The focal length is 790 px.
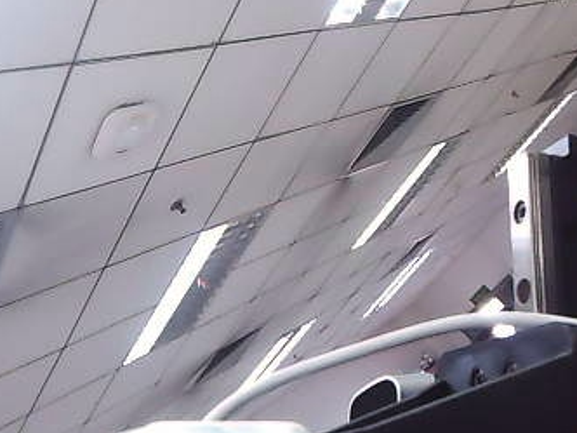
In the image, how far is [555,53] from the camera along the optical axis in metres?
5.43

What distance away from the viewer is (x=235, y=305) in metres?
4.87

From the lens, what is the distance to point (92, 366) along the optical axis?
4034 mm

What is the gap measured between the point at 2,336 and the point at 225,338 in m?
2.26

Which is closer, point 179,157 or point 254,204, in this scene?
point 179,157

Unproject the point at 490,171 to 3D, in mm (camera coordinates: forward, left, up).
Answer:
(6830, -1740, 388)

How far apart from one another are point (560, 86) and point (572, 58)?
1.325 feet

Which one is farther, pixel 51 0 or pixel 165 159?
pixel 165 159

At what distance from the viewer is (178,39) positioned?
2414mm

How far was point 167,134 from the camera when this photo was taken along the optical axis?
9.192 ft

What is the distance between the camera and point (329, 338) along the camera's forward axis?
724.9cm

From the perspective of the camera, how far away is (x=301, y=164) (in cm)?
387.1

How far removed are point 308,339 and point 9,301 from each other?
4.10 meters

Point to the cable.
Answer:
(402, 333)

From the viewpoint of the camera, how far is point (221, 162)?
3.26 metres

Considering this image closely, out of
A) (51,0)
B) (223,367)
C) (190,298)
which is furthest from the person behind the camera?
(223,367)

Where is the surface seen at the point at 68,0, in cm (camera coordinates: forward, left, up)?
(197.4, 54.8, 53.7)

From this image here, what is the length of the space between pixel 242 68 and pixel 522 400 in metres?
2.73
